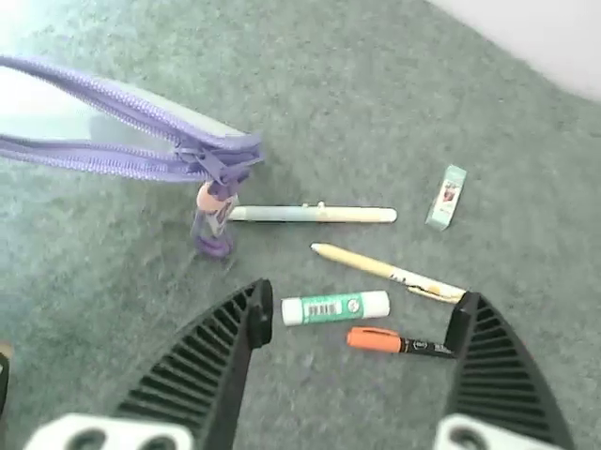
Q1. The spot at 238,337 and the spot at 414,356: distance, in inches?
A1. 10.1 inches

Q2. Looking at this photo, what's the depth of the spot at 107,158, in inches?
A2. 7.6 inches

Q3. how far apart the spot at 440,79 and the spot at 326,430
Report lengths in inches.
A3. 13.4 inches

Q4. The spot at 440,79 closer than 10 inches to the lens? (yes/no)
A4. no

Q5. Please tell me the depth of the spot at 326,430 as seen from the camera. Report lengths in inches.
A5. 12.0 inches

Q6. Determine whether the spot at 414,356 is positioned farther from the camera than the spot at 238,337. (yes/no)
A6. yes

